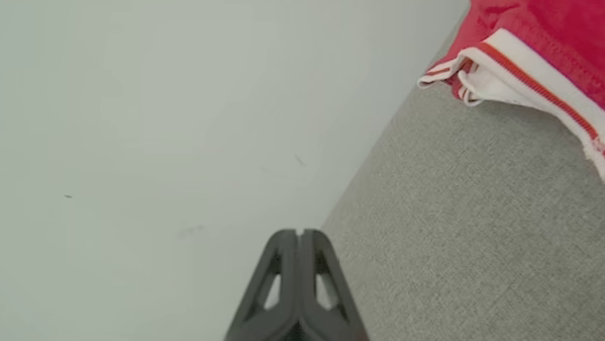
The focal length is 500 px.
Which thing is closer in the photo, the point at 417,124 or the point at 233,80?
the point at 417,124

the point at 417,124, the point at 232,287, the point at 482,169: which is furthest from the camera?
the point at 232,287

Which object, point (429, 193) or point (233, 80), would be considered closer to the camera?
point (429, 193)

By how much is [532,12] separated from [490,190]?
94 millimetres

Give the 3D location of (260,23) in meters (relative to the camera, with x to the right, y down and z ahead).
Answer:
(-0.050, -0.171, 0.599)

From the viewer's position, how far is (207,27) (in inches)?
23.52

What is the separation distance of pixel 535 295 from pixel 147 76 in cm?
52.8

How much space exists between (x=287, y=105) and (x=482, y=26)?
16.65 inches

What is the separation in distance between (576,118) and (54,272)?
2.306 ft

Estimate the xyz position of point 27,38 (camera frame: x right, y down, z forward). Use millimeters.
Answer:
(-319, -152, 588)

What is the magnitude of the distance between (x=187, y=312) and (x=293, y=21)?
0.438m

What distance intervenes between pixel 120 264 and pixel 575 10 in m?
0.654

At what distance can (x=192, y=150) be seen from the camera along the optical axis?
0.646 metres

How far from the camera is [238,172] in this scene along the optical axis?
65.9 centimetres

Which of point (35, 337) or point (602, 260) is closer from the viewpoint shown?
point (602, 260)

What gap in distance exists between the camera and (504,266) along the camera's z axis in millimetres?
219

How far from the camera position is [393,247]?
31.1 centimetres

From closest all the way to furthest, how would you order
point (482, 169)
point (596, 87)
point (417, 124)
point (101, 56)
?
1. point (596, 87)
2. point (482, 169)
3. point (417, 124)
4. point (101, 56)

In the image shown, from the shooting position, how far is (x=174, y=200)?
0.667 m

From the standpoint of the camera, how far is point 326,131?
2.123 ft

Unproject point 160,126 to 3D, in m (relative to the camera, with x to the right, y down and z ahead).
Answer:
(-0.180, -0.054, 0.633)

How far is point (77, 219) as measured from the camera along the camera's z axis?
2.192 ft

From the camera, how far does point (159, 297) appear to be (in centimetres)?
71.7
